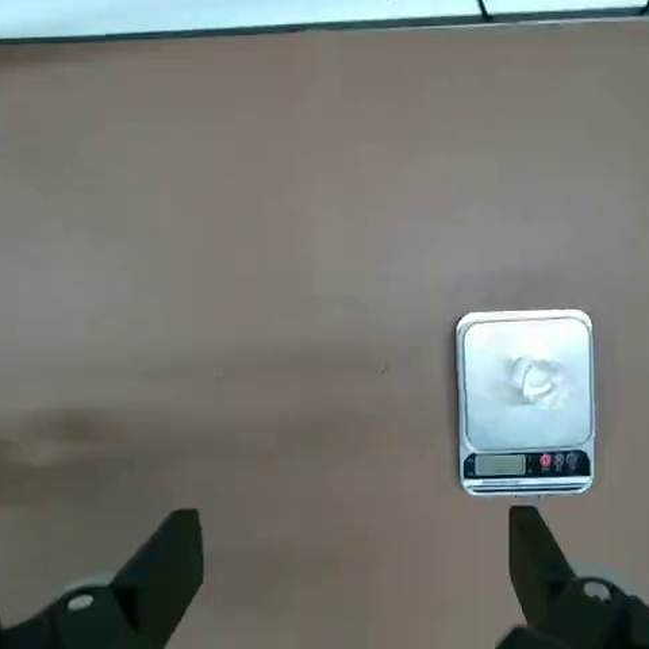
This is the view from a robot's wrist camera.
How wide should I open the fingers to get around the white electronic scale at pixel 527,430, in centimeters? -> 14.5 centimeters.
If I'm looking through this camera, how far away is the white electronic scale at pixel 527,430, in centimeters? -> 56.2 centimeters.
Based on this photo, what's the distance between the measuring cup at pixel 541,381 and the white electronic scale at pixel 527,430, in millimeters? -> 55 millimeters.
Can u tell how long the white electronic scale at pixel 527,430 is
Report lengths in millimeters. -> 204 millimeters.
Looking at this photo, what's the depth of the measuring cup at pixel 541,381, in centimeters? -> 55.5 centimeters.
